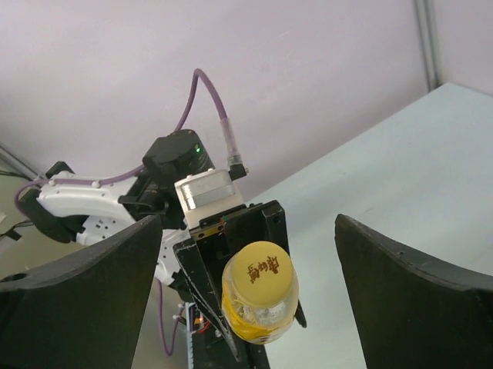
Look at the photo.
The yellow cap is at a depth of 5.8 inches.
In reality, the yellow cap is 1.2 inches wide.
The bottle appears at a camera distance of 5.7 inches.
